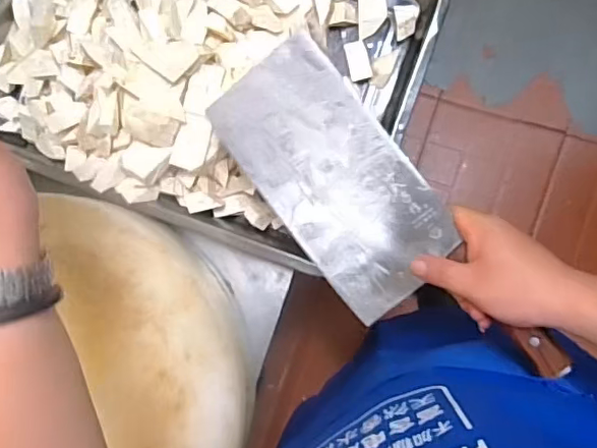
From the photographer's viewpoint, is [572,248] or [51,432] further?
[572,248]

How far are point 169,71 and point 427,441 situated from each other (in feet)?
1.291

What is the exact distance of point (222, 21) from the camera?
0.561 meters

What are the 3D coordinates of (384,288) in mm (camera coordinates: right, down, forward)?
(73, 54, 480)

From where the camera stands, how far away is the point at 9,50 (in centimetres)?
61.9

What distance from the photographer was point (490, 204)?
127.1 centimetres

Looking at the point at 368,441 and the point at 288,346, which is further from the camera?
the point at 288,346

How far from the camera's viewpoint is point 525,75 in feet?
4.191

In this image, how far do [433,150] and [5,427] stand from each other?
3.663 feet

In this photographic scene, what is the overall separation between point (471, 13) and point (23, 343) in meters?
1.220

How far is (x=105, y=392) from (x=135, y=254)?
0.135 metres

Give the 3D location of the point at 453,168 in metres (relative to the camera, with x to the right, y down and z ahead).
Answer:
(0.349, -0.125, 1.286)

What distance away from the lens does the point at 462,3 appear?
1281 millimetres

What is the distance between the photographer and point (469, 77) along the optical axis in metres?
1.288

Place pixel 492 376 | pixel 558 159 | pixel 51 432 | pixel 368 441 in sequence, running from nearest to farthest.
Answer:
pixel 51 432 < pixel 368 441 < pixel 492 376 < pixel 558 159

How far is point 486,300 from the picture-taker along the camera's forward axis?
0.429m

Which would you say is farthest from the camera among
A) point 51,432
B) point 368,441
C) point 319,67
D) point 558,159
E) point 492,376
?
point 558,159

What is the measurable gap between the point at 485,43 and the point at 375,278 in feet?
3.218

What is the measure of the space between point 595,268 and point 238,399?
101.2 centimetres

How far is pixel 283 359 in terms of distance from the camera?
1266mm

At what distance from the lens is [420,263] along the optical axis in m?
0.461

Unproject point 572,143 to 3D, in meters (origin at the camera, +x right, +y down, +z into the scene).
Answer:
(0.603, -0.178, 1.254)

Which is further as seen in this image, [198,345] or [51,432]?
[198,345]
